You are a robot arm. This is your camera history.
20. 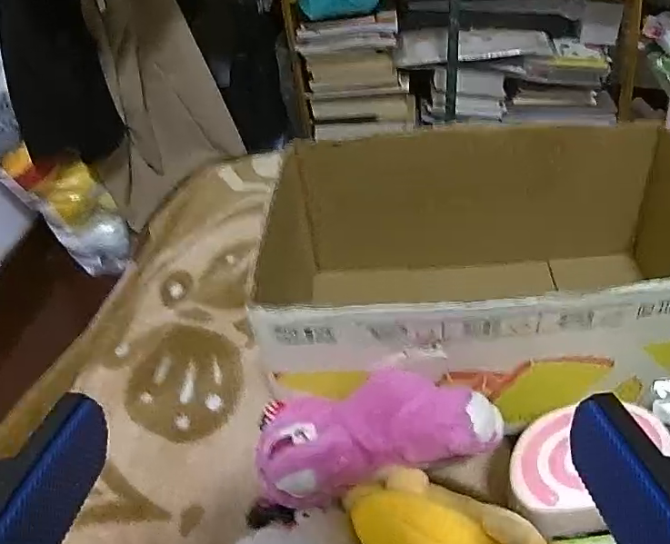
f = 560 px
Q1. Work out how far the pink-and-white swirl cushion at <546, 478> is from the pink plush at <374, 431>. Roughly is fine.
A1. 8 centimetres

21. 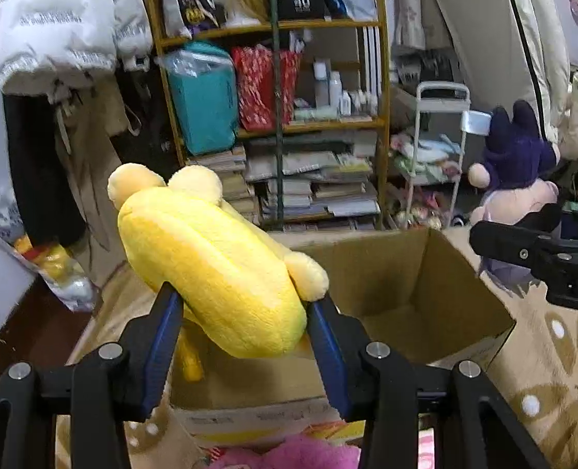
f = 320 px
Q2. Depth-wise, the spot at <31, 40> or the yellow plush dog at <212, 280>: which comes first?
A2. the yellow plush dog at <212, 280>

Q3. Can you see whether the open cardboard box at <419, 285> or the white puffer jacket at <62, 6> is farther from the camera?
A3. the white puffer jacket

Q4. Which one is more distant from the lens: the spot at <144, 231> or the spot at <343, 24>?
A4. the spot at <343, 24>

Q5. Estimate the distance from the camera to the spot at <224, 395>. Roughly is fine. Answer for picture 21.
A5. 28 centimetres

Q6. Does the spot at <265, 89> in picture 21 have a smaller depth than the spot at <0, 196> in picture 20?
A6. yes

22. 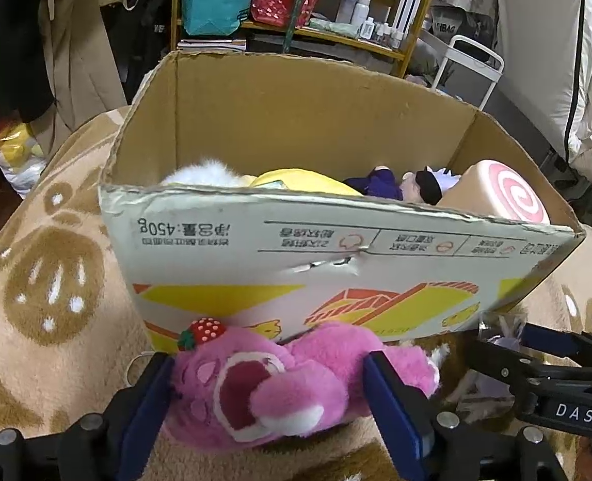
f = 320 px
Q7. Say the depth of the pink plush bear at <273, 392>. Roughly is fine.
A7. 8 centimetres

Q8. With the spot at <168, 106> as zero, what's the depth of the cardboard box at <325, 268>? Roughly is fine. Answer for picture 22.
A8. -6 centimetres

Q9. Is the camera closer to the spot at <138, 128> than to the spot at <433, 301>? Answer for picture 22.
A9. yes

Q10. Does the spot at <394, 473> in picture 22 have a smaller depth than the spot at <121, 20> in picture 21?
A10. yes

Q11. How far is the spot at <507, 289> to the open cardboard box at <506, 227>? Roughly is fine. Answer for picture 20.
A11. 4 centimetres

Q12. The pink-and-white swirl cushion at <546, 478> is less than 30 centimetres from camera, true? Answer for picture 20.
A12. yes

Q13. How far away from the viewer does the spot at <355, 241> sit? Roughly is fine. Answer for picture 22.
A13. 10 centimetres

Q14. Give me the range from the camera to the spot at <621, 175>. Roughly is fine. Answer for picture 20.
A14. 33 centimetres

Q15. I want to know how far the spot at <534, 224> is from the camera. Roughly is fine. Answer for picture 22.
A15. 11 centimetres

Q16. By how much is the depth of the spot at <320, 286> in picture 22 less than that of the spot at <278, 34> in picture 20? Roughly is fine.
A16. 94 centimetres

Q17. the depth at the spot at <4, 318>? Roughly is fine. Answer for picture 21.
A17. 72 centimetres

